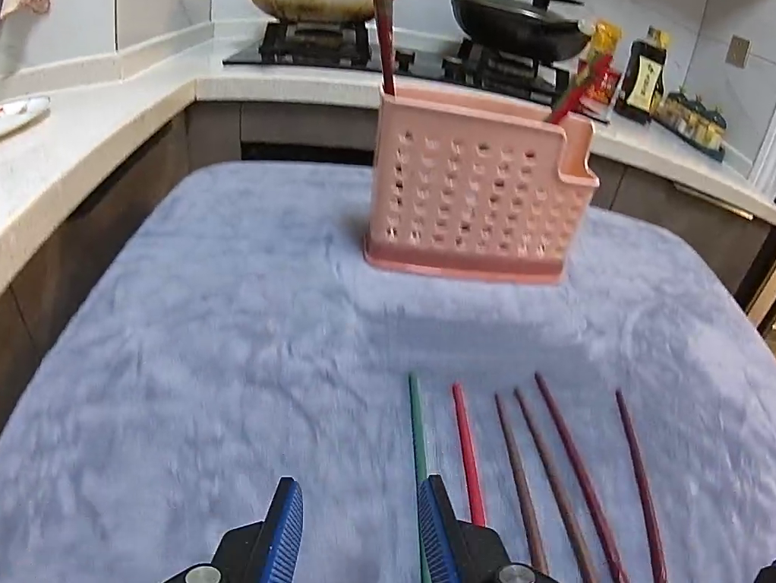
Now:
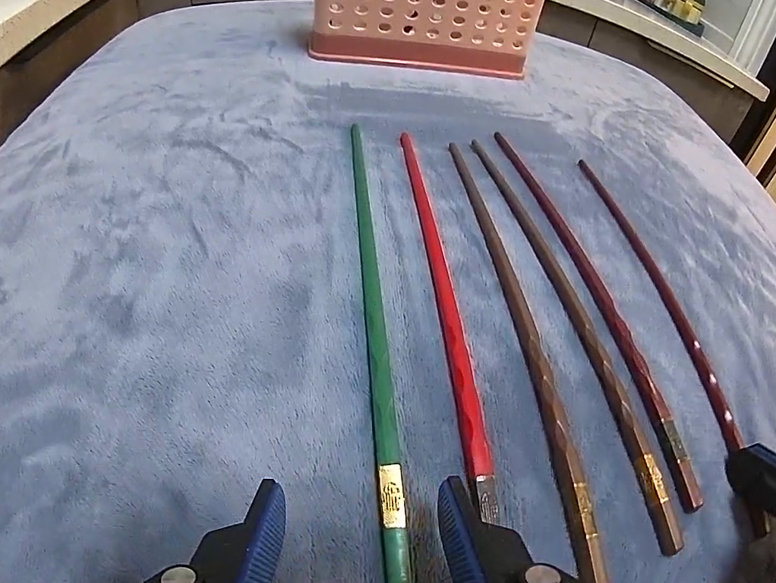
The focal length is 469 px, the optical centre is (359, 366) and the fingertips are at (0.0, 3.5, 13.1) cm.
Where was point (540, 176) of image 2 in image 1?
[571, 422]
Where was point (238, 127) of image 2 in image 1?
[306, 367]
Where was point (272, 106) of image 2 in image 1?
[336, 339]
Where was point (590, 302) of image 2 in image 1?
[599, 554]
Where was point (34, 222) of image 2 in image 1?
[120, 452]
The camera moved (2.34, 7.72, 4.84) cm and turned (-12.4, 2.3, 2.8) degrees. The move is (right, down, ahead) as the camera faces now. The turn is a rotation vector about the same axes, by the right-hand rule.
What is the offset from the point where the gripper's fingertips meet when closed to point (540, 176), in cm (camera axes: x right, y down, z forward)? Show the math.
Same point in image 1: (571, 422)
Lens distortion: too large to triangulate
Depth by eye ≈ 24.2 cm
Right of the camera ≈ 10.5 cm
Down from the camera ≈ -11.0 cm
From the fingertips = (right, down, depth) - fingertips = (10.5, -11.0, 24.2) - (0.0, 3.5, 13.1) = (10.5, -14.5, 11.1) cm
Between the fingers? no
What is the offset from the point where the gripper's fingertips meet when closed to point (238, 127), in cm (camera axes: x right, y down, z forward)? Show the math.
Same point in image 1: (306, 367)
Lens distortion: too large to triangulate
Depth by eye ≈ 24.1 cm
Right of the camera ≈ -7.1 cm
Down from the camera ≈ -13.9 cm
From the fingertips = (right, down, depth) - fingertips = (-7.1, -13.9, 24.1) - (0.0, 3.5, 13.1) = (-7.1, -17.4, 11.0) cm
Between the fingers? no
